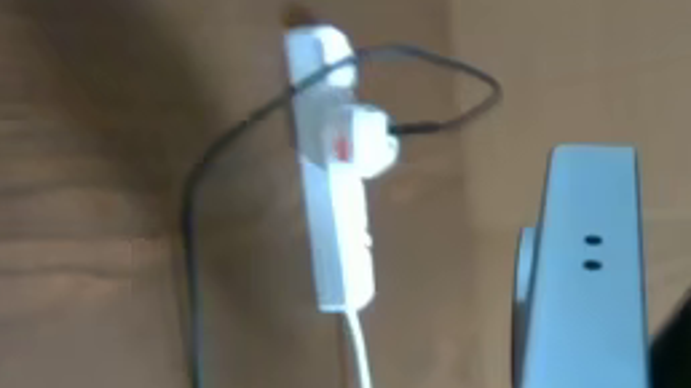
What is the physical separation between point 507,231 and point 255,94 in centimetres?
50.5

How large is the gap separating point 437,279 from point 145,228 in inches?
19.56

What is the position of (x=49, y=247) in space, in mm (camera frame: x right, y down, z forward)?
(-125, 24, 417)

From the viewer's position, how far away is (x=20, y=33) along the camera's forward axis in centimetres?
41.6

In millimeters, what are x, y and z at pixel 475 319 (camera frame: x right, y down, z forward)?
(159, 154, 1058)

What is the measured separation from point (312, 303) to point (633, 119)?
48.7cm

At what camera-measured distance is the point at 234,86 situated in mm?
577

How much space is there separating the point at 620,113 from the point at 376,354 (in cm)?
41.7

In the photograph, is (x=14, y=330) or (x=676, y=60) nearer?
(x=14, y=330)

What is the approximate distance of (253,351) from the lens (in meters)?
0.571

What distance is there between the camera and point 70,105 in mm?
439

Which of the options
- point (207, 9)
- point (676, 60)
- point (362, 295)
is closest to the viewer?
point (207, 9)

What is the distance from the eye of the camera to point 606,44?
95.7cm

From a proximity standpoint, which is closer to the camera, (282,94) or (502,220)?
(282,94)

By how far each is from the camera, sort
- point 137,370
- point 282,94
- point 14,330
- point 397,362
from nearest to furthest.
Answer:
point 14,330, point 137,370, point 282,94, point 397,362

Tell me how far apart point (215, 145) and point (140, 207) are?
84mm

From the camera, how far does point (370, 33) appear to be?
0.799 m

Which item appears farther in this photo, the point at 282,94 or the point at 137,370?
the point at 282,94

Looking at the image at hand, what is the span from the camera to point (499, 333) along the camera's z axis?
1.057 m

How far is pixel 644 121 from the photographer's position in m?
0.948

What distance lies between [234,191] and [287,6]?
160 mm

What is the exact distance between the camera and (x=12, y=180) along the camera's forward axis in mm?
402

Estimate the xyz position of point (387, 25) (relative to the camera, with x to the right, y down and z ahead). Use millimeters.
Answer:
(42, -156, 837)
